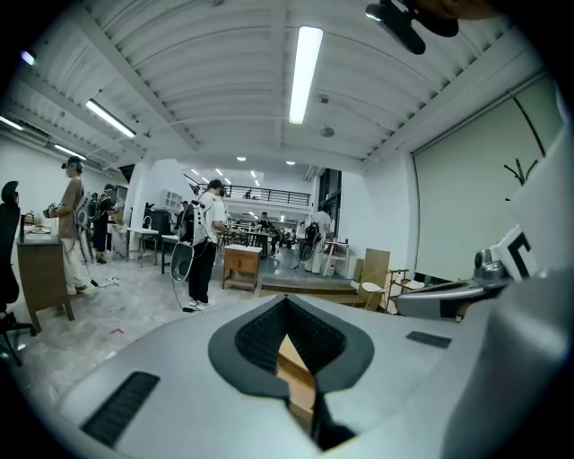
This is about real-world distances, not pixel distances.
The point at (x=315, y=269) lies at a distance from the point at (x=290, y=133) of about 284.3 cm.
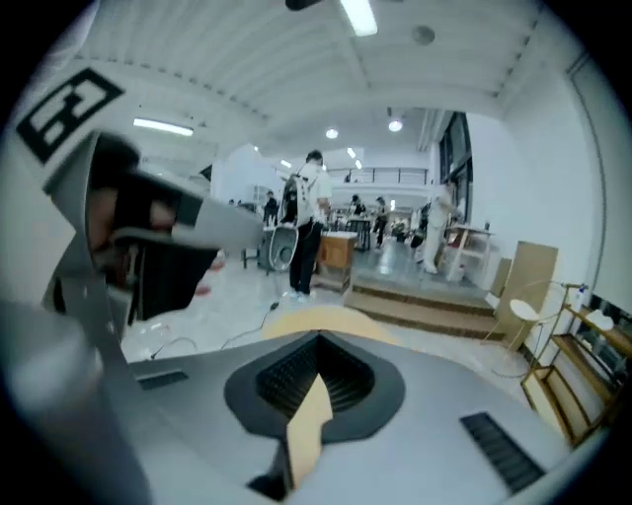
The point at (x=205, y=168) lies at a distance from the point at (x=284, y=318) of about 525.1 cm.
